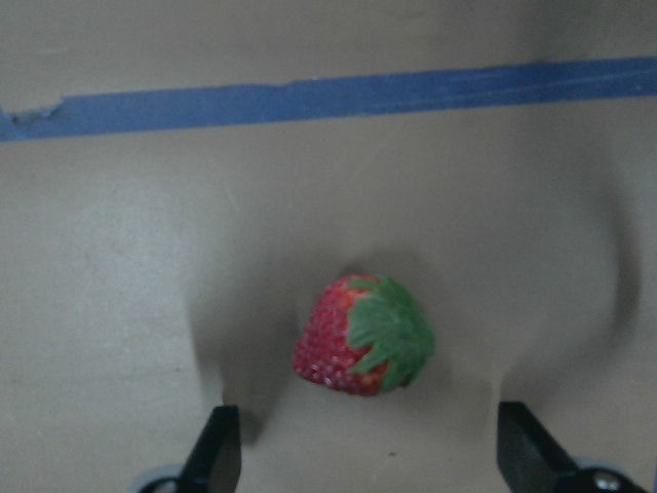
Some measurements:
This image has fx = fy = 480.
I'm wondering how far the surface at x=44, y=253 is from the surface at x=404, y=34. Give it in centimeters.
11.5 centimetres

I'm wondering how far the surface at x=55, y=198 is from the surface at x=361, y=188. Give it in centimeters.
8.4 centimetres

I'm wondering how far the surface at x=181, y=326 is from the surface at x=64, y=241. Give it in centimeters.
4.0 centimetres

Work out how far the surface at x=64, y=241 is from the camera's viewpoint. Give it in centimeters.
The depth is 13.3 centimetres.

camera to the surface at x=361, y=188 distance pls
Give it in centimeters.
13.3 centimetres or so.

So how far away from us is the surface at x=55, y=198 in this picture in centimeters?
13.1 centimetres.

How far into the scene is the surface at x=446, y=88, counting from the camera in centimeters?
Depth: 12.7 centimetres.

